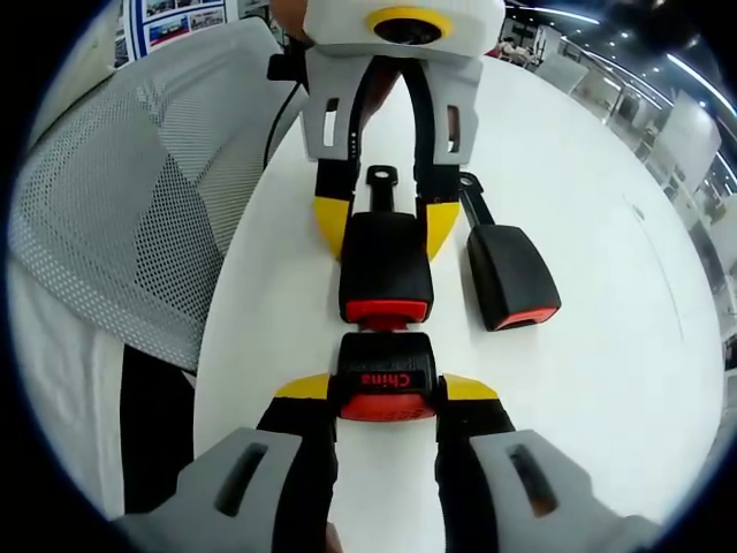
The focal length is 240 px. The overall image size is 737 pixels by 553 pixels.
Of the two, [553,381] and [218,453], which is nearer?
[218,453]

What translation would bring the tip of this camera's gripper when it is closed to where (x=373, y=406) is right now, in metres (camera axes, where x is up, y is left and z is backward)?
(0.001, 0.004, 0.022)

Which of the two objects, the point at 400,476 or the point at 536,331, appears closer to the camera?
the point at 400,476

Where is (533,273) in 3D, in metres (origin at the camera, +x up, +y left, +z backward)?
(0.002, -0.107, -0.138)

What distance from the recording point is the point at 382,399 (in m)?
0.10

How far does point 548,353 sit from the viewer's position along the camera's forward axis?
0.14 meters

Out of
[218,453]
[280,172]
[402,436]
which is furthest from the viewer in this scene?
[280,172]

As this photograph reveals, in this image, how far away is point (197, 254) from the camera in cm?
16.9

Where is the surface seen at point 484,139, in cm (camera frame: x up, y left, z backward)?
(18.9, -15.2, -27.5)

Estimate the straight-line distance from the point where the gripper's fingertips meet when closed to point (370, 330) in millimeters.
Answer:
34

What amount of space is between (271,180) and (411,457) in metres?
0.27

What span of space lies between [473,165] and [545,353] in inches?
8.28

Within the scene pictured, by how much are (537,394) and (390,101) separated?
17.16 inches

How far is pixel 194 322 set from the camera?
14.3cm

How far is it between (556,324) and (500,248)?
8.5 cm

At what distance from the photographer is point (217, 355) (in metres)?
0.13

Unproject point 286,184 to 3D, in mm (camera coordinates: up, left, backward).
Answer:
(93, 89, -223)

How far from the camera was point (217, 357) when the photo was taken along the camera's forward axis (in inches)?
5.24

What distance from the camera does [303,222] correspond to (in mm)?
196

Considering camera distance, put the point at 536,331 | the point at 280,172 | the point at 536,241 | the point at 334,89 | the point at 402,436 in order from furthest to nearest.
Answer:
the point at 280,172 > the point at 536,241 > the point at 536,331 > the point at 402,436 > the point at 334,89

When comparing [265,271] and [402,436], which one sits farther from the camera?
[265,271]

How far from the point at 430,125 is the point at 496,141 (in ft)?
0.80

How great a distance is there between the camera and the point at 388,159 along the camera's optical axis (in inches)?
9.54

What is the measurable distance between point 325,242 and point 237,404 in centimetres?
13.4

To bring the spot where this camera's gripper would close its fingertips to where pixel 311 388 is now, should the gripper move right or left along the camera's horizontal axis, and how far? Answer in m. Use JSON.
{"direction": "left", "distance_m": 0.031}

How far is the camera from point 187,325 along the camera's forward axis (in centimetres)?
13.6

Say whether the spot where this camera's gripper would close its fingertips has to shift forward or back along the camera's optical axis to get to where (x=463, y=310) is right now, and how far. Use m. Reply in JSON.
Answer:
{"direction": "forward", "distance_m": 0.034}
